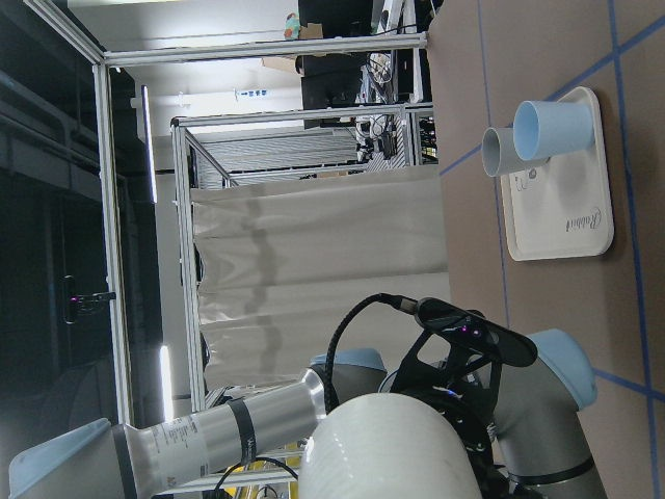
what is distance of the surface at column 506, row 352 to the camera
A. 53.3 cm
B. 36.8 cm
B
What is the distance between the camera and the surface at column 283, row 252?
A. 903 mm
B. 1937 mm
B
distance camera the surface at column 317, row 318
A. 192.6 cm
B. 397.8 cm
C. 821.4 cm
A
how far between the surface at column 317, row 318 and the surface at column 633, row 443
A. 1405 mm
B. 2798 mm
A
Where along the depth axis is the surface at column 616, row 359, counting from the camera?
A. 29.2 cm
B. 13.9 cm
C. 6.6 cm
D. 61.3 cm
D
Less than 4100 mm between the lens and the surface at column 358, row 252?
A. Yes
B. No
A
